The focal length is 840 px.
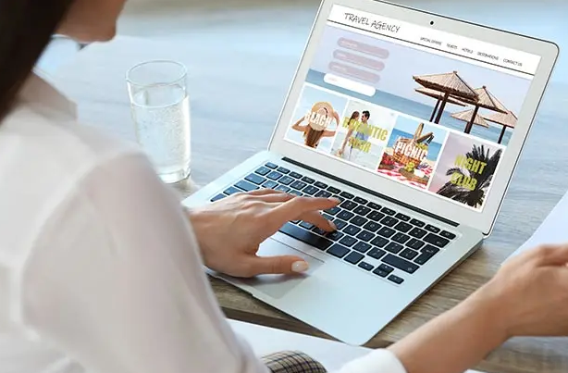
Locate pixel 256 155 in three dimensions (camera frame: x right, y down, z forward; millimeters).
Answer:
(-40, -45, 1242)

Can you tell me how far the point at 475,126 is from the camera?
109 centimetres

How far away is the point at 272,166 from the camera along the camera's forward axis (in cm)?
122

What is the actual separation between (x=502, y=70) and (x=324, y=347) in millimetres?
871

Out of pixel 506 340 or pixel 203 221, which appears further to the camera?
pixel 203 221

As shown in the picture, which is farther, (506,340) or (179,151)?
(179,151)

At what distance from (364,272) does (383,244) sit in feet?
0.21

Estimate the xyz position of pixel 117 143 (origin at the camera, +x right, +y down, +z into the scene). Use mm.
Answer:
(-123, -32, 621)

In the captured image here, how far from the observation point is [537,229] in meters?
1.07

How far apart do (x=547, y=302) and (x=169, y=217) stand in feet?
1.34

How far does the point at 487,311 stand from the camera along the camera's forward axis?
2.73 feet

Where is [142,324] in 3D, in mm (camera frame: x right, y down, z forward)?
(-106, 102, 624)

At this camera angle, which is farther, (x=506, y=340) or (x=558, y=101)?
(x=558, y=101)

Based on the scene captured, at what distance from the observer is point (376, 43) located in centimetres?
118

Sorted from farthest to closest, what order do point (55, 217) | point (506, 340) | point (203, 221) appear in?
point (203, 221), point (506, 340), point (55, 217)

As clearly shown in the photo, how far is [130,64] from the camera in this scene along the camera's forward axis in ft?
5.03

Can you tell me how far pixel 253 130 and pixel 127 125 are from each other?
20cm

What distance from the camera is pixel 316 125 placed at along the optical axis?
3.98ft

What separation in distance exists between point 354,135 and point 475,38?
0.68ft

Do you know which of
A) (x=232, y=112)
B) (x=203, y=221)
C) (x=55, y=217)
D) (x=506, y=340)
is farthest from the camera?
(x=232, y=112)

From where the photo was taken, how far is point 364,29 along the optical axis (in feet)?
3.93

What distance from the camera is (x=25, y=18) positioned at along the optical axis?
1.94 feet

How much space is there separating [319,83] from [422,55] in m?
0.16
